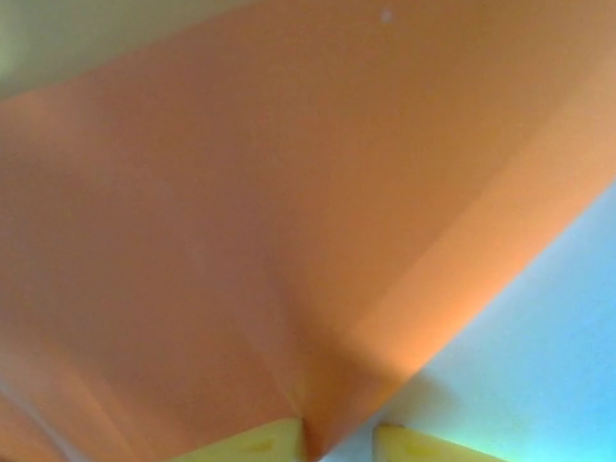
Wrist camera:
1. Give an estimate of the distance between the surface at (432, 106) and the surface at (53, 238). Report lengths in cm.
Straight line: 10.9 centimetres.
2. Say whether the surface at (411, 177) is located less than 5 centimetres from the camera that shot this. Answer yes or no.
No.
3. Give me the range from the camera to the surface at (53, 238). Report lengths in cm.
It's about 13.3 centimetres away.
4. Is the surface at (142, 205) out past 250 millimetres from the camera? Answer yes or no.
No.
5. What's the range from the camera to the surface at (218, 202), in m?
About 0.092 metres.
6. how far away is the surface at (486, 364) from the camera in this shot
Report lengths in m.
The surface at (486, 364) sits about 0.070 metres away.
